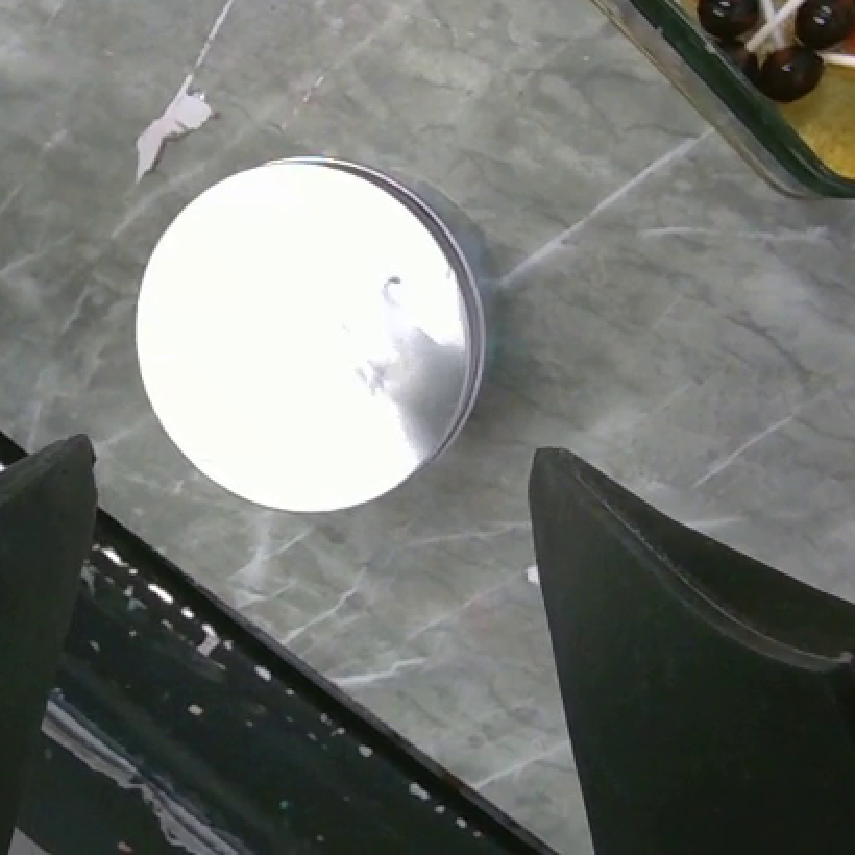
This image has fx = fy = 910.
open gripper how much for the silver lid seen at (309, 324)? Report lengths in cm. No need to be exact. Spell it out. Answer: eight centimetres
